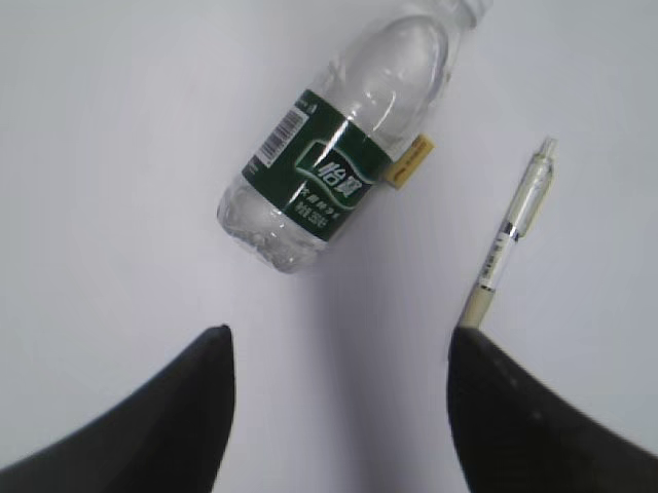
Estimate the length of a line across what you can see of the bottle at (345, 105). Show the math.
True span ≈ 5.7 cm
Edges: (315, 80), (402, 153)
Apparent span = √((402 − 315)² + (153 − 80)²) = 114 px
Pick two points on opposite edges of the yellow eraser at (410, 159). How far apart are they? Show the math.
True span ≈ 3.3 cm
Edges: (390, 182), (429, 139)
Apparent span = √((429 − 390)² + (182 − 139)²) = 58 px
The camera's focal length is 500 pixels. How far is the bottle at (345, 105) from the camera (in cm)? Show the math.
Depth = focal length × true span / apparent span = 500 × 5.7 / 114 = 25.0 cm
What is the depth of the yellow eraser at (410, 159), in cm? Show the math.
Depth = focal length × true span / apparent span = 500 × 3.3 / 58 = 28.4 cm
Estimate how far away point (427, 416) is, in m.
0.326
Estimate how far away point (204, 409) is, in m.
0.096
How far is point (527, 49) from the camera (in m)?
0.288
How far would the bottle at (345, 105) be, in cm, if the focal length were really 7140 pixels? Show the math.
Depth = focal length × true span / apparent span = 7140 × 5.7 / 114 = 357.0 cm
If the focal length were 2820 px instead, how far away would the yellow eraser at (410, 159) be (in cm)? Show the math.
Depth = focal length × true span / apparent span = 2820 × 3.3 / 58 = 160.4 cm
